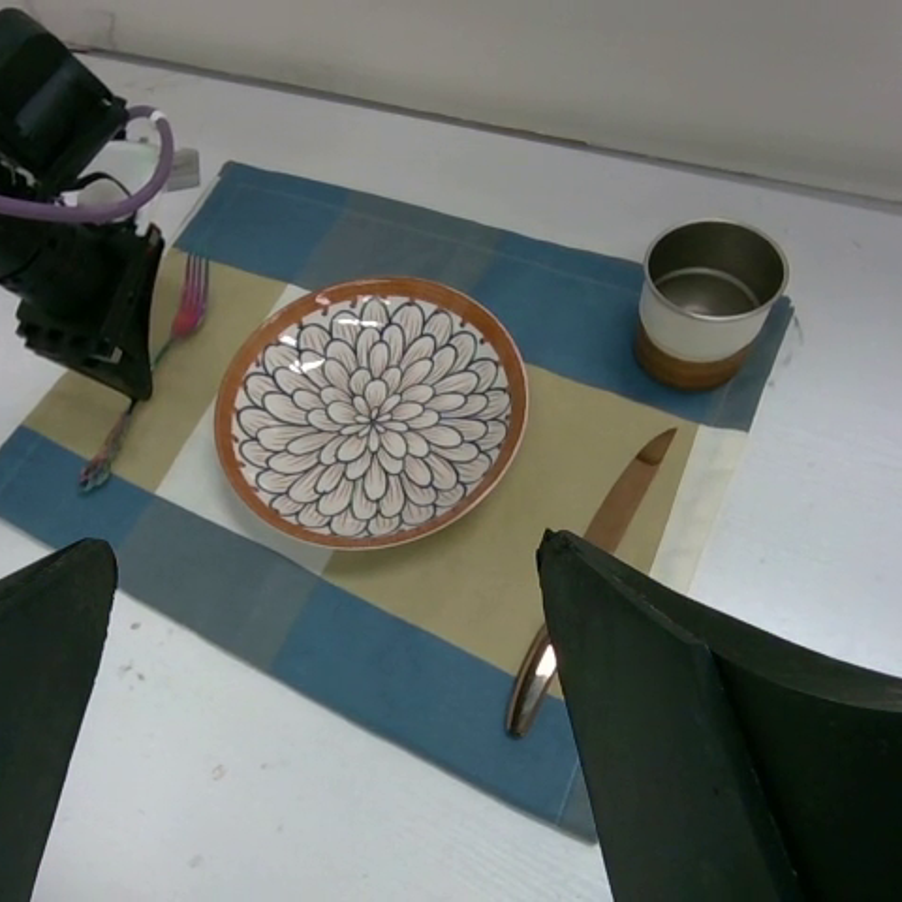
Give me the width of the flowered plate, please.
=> ~20.1 centimeters
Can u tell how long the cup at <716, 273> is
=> ~10.3 centimeters
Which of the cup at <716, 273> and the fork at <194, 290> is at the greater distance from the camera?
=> the fork
